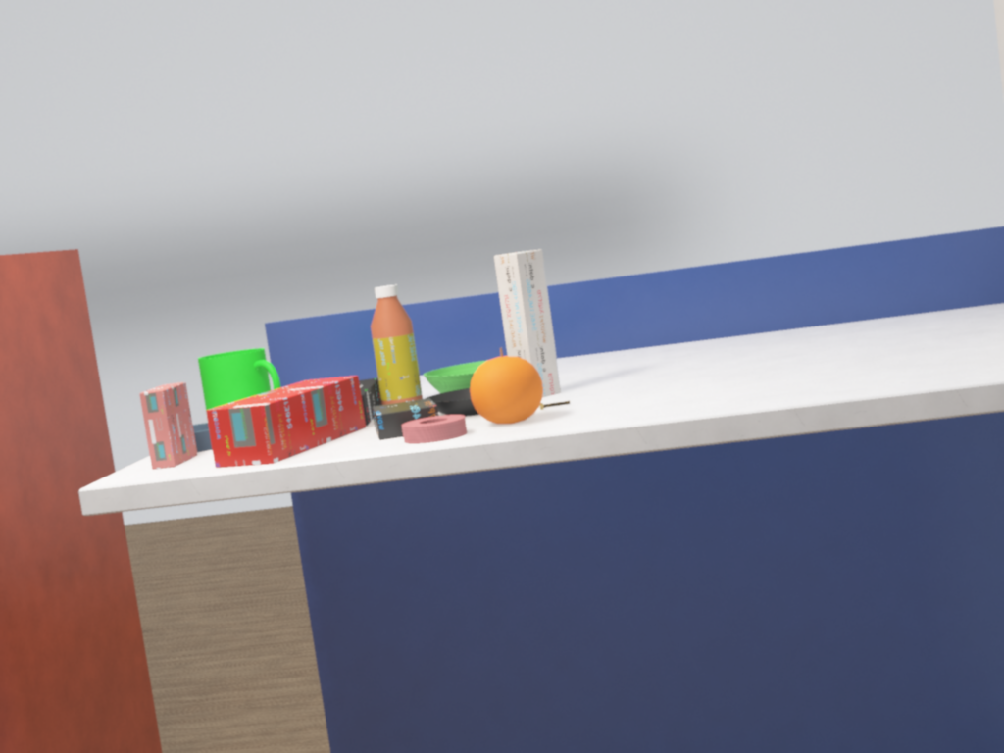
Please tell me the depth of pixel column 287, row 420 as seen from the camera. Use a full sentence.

From where the picture was taken, pixel column 287, row 420 is about 5.2 ft away.

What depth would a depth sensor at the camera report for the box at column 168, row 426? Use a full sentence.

From the lens, the box at column 168, row 426 is about 5.3 ft away.

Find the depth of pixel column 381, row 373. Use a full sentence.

Seen from the camera, pixel column 381, row 373 lies at a depth of 6.1 ft.

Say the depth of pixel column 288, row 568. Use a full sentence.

Pixel column 288, row 568 is at a depth of 16.8 ft.

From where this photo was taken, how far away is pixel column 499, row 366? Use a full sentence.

The picture puts pixel column 499, row 366 at a depth of 5.2 ft.

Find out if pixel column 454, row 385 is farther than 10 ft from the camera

No

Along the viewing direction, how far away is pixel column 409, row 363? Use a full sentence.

Looking through the camera, pixel column 409, row 363 is about 6.1 ft away.

